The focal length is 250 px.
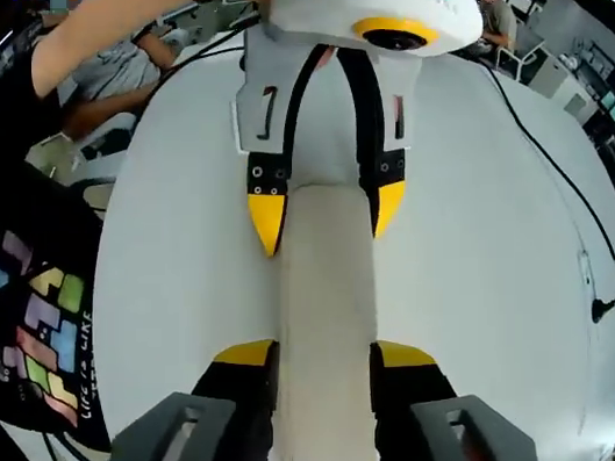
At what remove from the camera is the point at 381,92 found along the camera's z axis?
115 millimetres

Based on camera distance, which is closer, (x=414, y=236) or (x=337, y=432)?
(x=337, y=432)

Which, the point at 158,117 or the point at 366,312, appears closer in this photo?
the point at 366,312

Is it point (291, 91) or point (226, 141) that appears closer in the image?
point (291, 91)

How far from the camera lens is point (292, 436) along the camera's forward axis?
0.094m

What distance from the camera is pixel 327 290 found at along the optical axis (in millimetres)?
130

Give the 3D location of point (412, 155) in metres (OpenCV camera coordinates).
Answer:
(0.101, -0.075, 0.216)

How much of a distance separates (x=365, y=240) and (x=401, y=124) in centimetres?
7.5

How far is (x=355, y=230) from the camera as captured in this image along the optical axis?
146 millimetres

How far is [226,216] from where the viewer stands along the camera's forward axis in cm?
18.4

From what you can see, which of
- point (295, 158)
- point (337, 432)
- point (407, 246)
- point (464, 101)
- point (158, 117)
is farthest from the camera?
point (464, 101)

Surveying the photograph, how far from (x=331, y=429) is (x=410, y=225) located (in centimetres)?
15.8

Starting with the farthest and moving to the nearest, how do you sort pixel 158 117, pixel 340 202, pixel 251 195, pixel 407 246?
pixel 158 117, pixel 407 246, pixel 340 202, pixel 251 195

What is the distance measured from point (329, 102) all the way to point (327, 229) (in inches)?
6.62

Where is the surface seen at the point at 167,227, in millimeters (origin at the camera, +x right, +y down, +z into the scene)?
(-115, -3, 179)

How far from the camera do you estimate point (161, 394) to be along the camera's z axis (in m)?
0.127

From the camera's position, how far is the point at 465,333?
0.151m

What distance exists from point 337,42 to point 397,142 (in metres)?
0.071

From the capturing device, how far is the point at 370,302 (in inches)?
4.99

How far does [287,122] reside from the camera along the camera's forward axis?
11.4cm

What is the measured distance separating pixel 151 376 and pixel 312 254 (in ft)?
0.507

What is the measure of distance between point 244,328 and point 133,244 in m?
0.122

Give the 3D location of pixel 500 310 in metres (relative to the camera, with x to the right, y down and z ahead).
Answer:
(0.168, 0.071, 0.157)
